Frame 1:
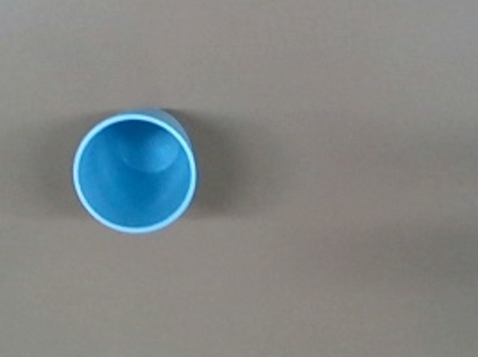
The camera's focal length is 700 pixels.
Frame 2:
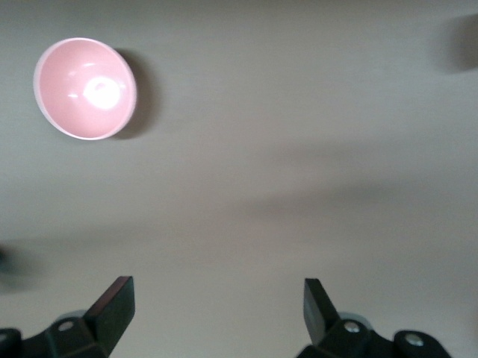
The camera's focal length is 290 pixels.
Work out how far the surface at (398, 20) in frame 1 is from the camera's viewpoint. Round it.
53 centimetres
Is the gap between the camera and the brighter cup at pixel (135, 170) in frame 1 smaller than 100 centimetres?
yes
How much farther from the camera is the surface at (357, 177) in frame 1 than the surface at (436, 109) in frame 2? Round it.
10 centimetres
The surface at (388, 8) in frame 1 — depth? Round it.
52 centimetres
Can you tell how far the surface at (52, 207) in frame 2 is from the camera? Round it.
49 centimetres
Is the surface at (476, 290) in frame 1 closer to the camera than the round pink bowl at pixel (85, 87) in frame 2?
no
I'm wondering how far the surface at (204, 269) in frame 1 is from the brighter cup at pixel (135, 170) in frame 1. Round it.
10 centimetres
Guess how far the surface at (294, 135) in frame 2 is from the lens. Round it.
47 centimetres
